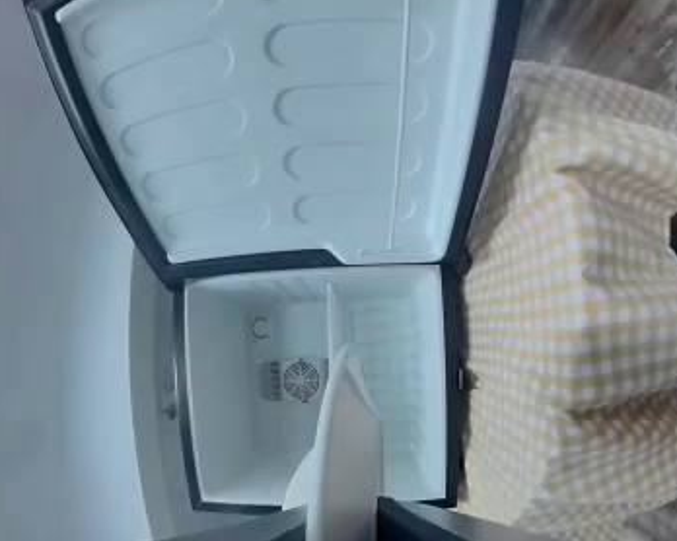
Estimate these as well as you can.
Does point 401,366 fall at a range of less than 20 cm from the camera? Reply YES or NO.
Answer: NO
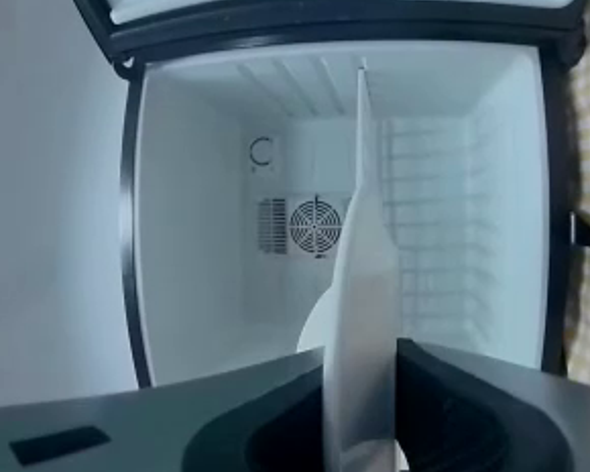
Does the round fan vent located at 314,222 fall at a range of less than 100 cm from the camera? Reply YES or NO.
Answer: YES
